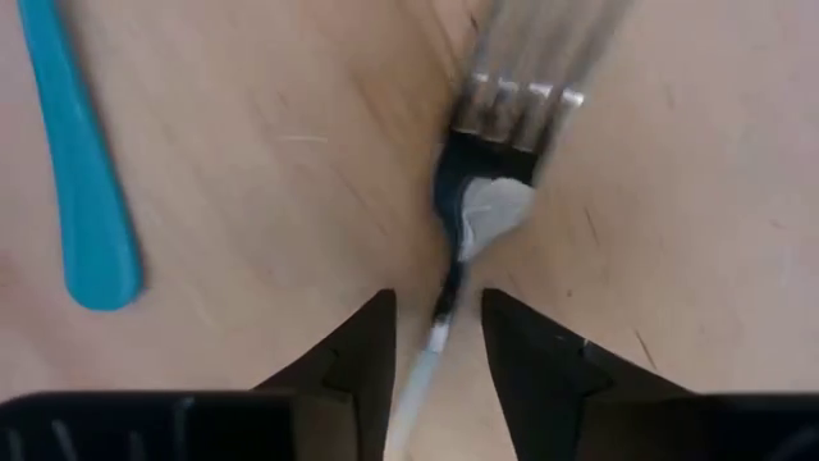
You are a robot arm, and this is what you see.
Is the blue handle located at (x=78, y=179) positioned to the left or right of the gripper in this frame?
left
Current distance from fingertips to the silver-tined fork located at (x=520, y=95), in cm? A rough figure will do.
5
